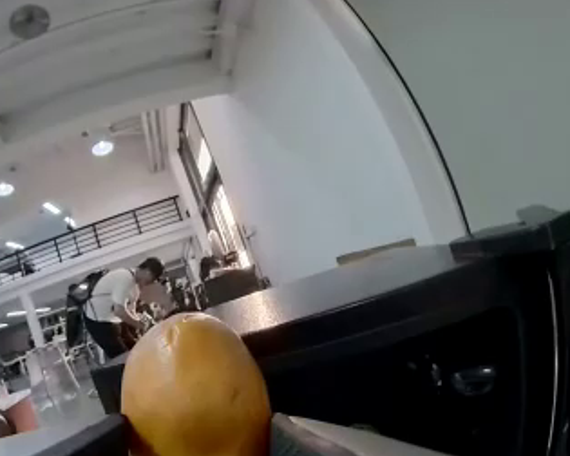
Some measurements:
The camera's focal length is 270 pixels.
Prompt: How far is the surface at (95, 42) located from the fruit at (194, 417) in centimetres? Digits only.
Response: 248

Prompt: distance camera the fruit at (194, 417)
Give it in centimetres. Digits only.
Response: 8

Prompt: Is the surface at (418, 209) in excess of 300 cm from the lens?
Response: no

